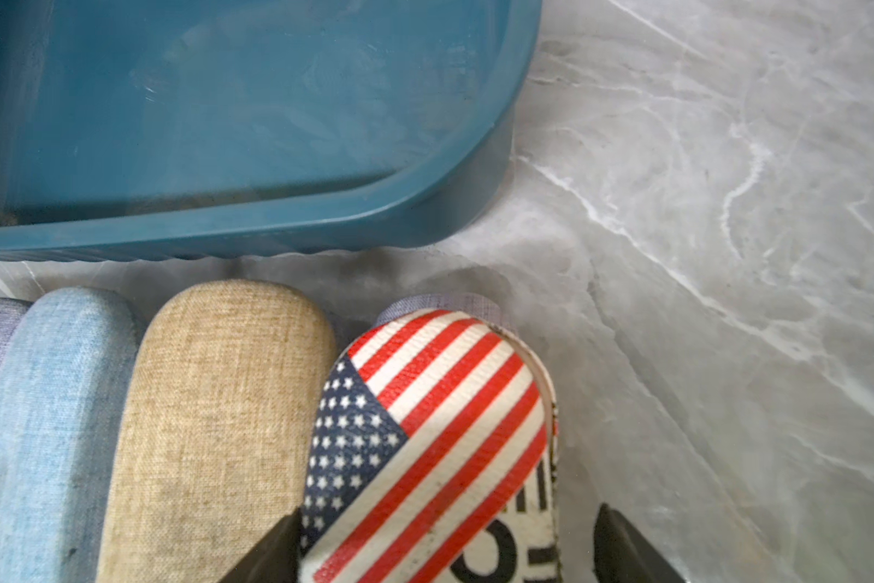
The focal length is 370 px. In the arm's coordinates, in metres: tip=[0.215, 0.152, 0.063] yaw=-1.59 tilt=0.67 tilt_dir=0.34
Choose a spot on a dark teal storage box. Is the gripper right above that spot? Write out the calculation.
Dark teal storage box: at (129, 128)
Going straight down, the gripper lands at: (444, 537)
Error right in the image ≈ -0.209 m
Error up in the image ≈ 0.177 m
Image right, in the arm's axes = (cos(yaw), sin(yaw)) = (cos(-1.59), sin(-1.59)) = (-0.019, -1.000)
Image up, in the arm's axes = (-sin(yaw), cos(yaw)) = (1.000, -0.019)
Move = error right × image right + error up × image up = -0.209 × (-0.019, -1.000) + 0.177 × (1.000, -0.019) = (0.181, 0.206) m
New position = tip + move = (0.215, 0.152) + (0.181, 0.206) = (0.396, 0.358) m
Length of the move = √(0.181² + 0.206²) = 0.274 m
Lined up (within 0.02 m)? 0.274 ≥ 0.02, so no
